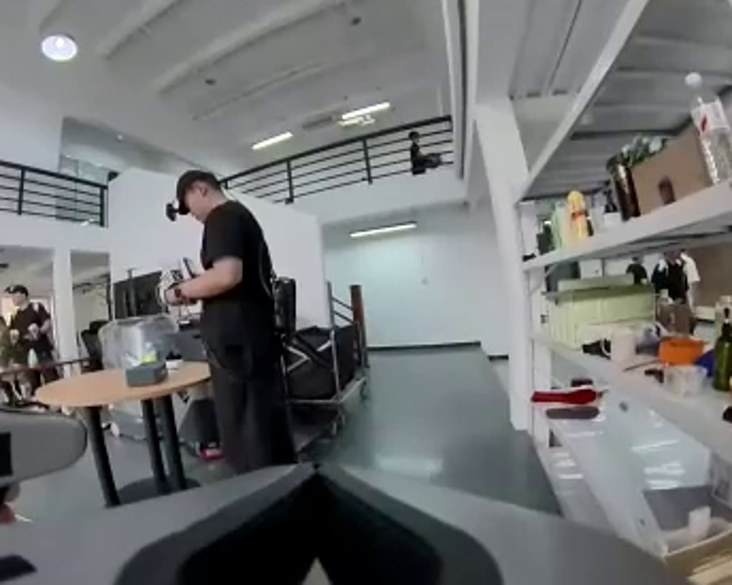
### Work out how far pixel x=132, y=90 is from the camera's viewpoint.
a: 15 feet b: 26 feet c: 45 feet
a

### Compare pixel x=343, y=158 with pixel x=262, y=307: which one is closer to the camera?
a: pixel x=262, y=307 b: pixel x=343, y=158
a

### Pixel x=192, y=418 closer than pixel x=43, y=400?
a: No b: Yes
a

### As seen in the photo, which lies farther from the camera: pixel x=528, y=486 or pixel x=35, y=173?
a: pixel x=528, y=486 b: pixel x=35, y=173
b

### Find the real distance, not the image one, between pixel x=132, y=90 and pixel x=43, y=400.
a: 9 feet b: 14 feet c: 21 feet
c

